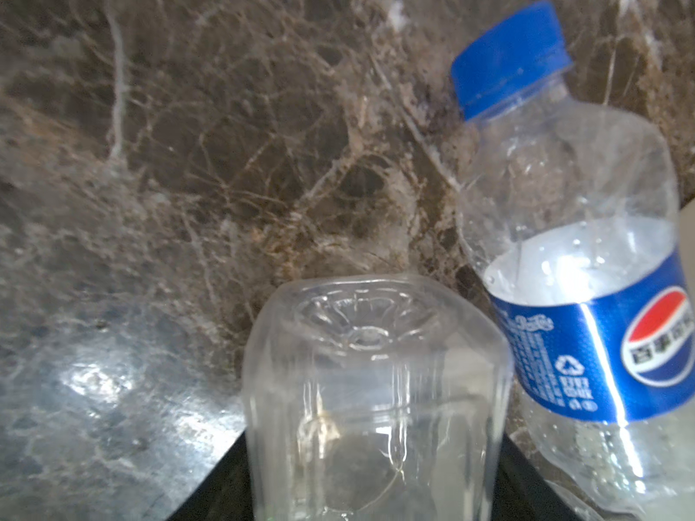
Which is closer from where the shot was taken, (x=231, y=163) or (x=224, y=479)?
(x=224, y=479)

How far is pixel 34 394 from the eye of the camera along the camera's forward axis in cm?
9.2

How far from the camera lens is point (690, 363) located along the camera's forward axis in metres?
0.08

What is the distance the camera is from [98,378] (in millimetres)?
95

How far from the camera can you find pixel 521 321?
89 mm

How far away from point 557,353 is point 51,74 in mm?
154

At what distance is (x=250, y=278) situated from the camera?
100mm

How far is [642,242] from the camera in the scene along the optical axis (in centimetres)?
7.0

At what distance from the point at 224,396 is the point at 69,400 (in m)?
0.04

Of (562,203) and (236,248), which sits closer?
(562,203)

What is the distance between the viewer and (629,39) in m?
0.12

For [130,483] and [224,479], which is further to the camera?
[130,483]

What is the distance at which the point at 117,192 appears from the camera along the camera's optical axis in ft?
0.28

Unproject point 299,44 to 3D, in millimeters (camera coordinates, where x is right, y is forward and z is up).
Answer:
(-14, 90, 62)

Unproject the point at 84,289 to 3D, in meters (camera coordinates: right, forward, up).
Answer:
(-0.074, 0.089, -0.008)

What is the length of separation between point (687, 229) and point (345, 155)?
182 mm

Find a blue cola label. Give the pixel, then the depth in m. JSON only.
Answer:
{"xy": [577, 347], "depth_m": 0.079}

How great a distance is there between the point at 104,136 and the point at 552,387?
149 mm
